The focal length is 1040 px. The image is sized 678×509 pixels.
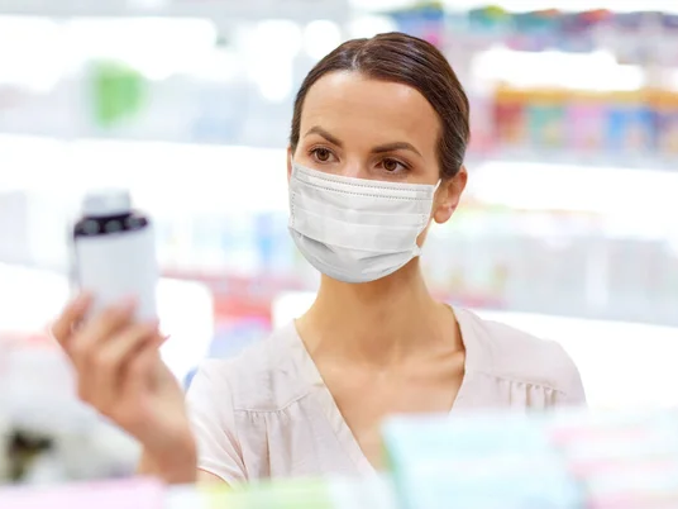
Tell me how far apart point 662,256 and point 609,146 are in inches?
15.3

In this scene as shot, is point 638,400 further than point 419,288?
Yes

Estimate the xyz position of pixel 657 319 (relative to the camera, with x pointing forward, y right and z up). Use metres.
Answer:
(3.28, 1.01, -0.21)

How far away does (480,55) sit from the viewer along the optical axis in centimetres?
333

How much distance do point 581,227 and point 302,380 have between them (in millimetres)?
1859

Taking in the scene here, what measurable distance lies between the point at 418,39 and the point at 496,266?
173 centimetres

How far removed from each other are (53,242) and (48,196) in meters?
0.18

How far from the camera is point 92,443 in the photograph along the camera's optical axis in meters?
3.00

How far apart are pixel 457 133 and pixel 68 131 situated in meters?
2.40

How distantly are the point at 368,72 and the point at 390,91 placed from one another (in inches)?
1.9

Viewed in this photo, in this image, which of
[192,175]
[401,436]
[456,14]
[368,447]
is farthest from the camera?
[192,175]

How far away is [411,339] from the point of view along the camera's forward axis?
5.87 ft

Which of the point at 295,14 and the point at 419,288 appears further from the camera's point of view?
the point at 295,14

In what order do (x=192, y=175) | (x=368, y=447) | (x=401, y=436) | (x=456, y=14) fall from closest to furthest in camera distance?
(x=401, y=436) < (x=368, y=447) < (x=456, y=14) < (x=192, y=175)

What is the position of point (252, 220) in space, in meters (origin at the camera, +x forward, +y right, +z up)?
(3.66, -0.31, 0.12)

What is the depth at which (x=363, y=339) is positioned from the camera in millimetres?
1767

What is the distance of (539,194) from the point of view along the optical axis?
11.9 ft

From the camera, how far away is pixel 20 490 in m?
0.65

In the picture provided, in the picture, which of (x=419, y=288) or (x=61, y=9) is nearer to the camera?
(x=419, y=288)

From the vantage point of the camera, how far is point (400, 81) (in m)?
1.69

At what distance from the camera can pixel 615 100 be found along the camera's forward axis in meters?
3.22

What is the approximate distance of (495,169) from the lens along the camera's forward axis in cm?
368

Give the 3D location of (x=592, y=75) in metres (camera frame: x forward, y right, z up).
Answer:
(3.27, 0.80, 0.57)
